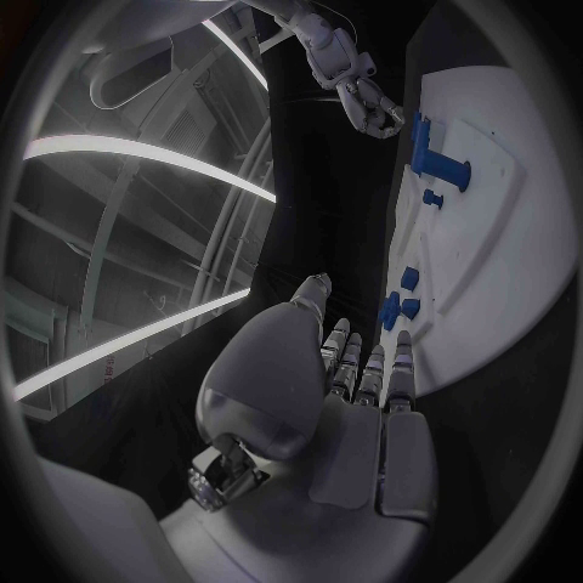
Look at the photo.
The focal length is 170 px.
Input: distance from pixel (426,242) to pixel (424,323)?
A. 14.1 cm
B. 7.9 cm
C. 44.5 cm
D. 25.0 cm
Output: B.
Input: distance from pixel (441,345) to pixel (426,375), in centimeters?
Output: 2.2 cm
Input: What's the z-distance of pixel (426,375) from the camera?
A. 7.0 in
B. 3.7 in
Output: B.
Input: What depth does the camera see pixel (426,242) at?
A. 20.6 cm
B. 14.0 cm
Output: B.
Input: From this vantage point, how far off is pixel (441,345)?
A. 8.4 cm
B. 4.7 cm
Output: A.
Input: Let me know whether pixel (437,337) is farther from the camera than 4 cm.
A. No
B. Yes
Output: B.
